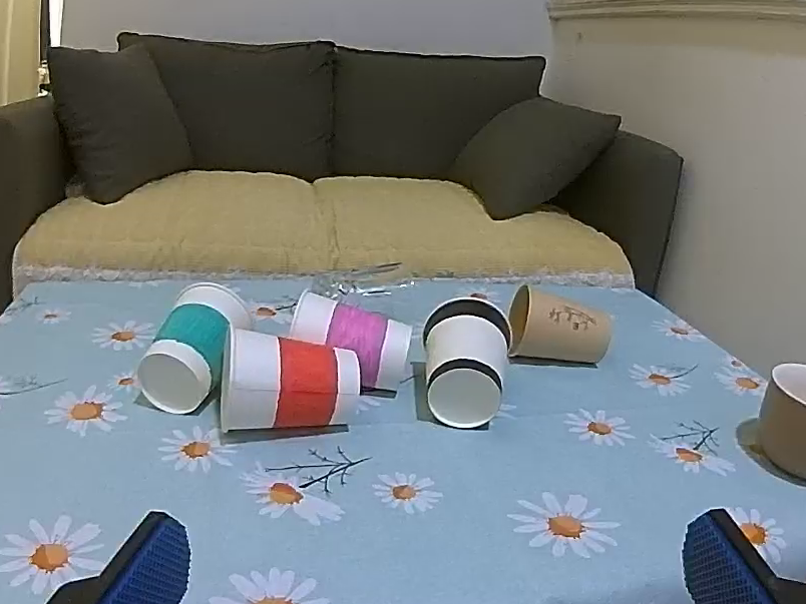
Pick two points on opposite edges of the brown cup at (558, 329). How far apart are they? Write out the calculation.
Real span ≈ 5.7 cm
Edge pixels: (556, 359), (562, 297)
Span in pixels = √((562 − 556)² + (359 − 297)²) = 62 px
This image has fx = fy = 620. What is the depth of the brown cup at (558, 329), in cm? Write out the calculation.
Depth = focal length × real span ÷ span in pixels = 620 × 5.7 ÷ 62 = 57.0 cm
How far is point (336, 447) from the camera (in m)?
0.419
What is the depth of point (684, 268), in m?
1.151
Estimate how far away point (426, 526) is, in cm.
35.4
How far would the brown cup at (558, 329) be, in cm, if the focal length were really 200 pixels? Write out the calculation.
Depth = focal length × real span ÷ span in pixels = 200 × 5.7 ÷ 62 = 18.4 cm
